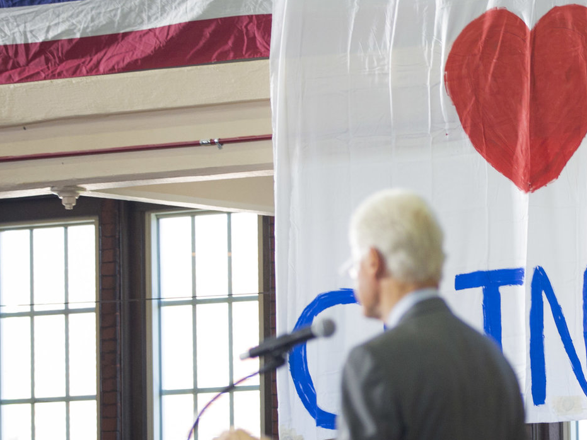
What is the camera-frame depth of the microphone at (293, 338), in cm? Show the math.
Edges: (239, 358), (335, 324)
Actual span across the line of sight: about 18.0 cm
Span in pixels = sqrt((335 - 239)^2 + (358 - 324)^2) = 102 px
Focal length: about 3300 px
Distance from the camera = focal length * actual span / span in pixels = 3300 * 18.0 / 102 = 582.4 cm
